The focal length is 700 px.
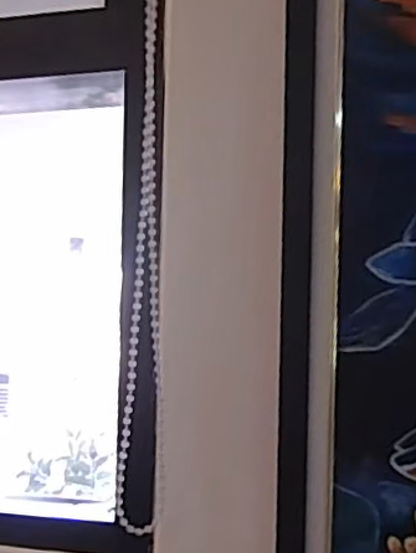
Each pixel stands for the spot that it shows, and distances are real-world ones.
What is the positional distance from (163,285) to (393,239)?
22.8 centimetres

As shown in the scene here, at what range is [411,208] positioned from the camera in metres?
0.672

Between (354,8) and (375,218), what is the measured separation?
188mm

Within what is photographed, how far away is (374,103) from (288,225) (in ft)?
0.429

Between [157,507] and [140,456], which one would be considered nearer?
[140,456]

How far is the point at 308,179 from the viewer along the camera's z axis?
0.670 metres

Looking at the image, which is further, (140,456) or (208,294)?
(208,294)

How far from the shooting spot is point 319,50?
0.674m

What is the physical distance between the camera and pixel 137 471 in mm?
636

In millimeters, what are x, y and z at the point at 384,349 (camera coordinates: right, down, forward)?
(161, 70, 665)

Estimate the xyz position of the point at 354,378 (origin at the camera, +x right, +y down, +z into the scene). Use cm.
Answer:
(13.6, 9.8, 66.6)

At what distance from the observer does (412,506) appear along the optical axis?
25.48 inches

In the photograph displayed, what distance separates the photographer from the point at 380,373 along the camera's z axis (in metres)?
0.665

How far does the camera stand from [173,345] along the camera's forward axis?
2.432ft

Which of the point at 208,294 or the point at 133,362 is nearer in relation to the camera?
the point at 133,362

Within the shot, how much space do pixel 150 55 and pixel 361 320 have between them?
31.5cm

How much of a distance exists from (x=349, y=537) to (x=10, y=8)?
43.10 inches

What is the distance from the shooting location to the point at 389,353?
2.180 ft

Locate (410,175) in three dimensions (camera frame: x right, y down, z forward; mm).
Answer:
(178, -86, 673)

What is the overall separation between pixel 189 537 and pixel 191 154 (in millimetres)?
391

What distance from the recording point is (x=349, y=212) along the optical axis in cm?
67.4
